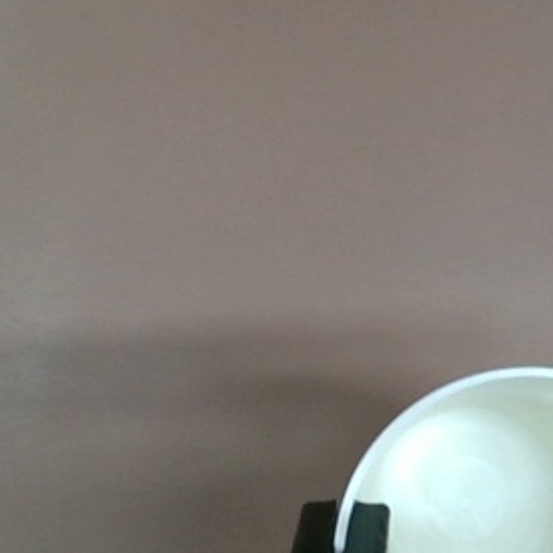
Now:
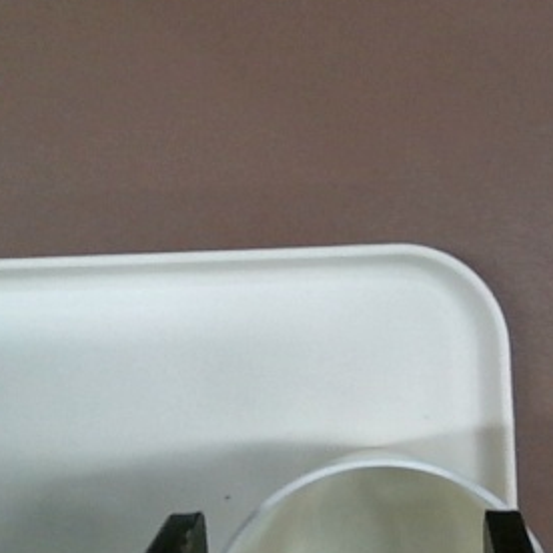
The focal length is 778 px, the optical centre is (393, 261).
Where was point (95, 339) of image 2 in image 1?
out of view
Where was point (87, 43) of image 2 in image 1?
out of view
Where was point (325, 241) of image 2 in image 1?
out of view
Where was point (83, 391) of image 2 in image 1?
out of view
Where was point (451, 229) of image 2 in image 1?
out of view
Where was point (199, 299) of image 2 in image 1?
out of view
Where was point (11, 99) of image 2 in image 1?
out of view
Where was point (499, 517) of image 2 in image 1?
on the gripper
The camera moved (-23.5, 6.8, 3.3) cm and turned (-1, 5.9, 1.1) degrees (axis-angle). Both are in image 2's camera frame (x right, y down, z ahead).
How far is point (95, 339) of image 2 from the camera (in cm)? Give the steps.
Same point in image 1: out of view, so can't triangulate
Depth: about 24.6 cm
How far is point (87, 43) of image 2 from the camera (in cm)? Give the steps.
Same point in image 1: out of view, so can't triangulate
Depth: about 25.8 cm
